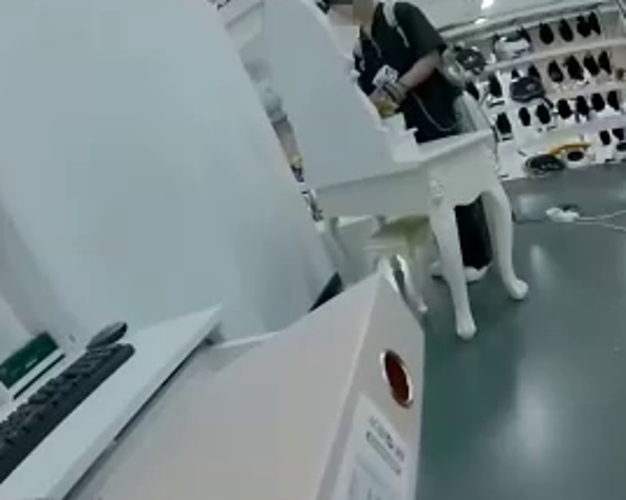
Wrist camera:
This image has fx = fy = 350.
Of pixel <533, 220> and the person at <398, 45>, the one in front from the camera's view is the person at <398, 45>.
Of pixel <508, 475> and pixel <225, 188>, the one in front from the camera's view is pixel <508, 475>.
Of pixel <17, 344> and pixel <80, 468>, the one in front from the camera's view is pixel <80, 468>.
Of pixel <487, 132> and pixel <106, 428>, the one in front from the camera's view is pixel <106, 428>.
